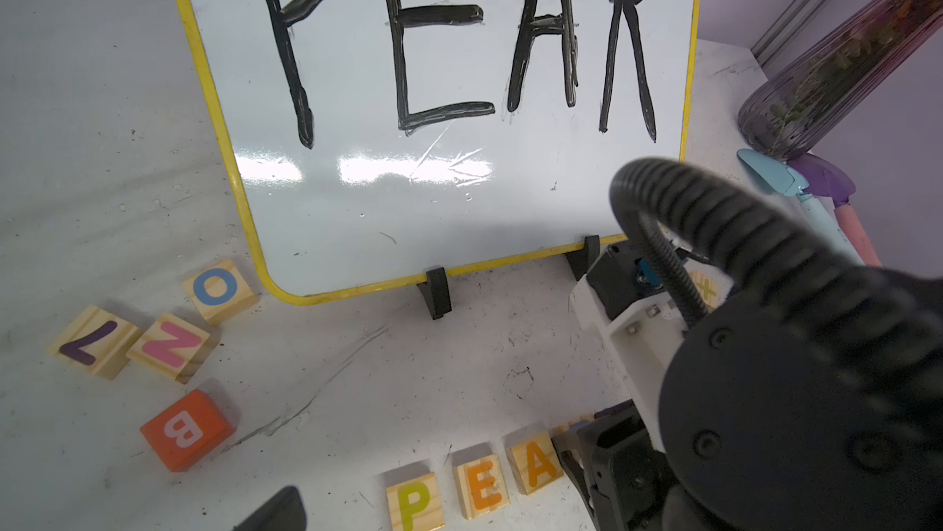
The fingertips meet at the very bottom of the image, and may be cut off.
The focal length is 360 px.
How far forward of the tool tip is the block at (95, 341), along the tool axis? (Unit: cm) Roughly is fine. 11 cm
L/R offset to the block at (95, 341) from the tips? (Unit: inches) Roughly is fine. Left by 9 in
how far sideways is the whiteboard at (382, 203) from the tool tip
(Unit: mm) Left by 70 mm
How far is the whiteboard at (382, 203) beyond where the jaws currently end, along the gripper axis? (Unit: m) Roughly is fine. 0.18 m
